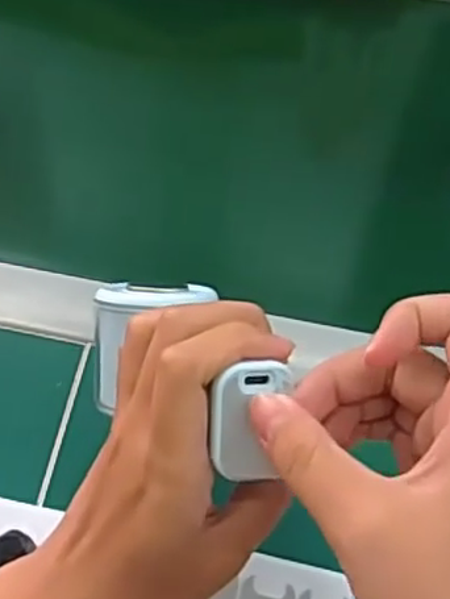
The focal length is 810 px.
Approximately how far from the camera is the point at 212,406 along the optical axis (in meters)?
0.274

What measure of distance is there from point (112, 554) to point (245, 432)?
0.065 m

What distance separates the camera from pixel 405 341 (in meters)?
0.263

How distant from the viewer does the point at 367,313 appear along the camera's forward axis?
1.369 meters

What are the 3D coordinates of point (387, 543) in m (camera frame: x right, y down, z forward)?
(0.044, 0.066, 0.229)

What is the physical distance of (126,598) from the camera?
0.290 m

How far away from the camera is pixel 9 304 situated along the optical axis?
0.472 metres

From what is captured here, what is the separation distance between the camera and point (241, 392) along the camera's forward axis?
272 mm

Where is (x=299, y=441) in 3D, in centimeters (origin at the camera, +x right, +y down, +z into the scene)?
(2.2, 4.3, 25.2)

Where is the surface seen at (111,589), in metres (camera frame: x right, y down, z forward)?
(-0.040, 0.100, 0.288)

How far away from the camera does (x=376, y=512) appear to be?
0.763ft

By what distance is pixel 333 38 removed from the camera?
706 mm

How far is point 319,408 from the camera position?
0.276 metres
